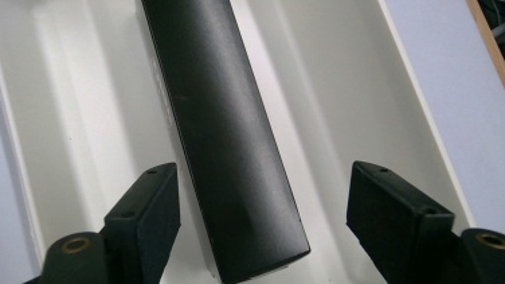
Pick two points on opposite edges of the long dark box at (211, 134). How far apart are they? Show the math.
Real span ~ 4.6 cm
Edge pixels: (182, 143), (266, 118)
Span in the image = sqrt((266 - 182)**2 + (143 - 118)**2) = 88 px
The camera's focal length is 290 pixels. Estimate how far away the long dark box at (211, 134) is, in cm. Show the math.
Distance = focal length * real span / span in the image = 290 * 4.6 / 88 = 15.2 cm
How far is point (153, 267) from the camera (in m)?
0.08
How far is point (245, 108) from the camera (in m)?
0.15
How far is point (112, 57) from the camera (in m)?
0.20
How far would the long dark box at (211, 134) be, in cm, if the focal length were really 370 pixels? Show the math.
Distance = focal length * real span / span in the image = 370 * 4.6 / 88 = 19.3 cm
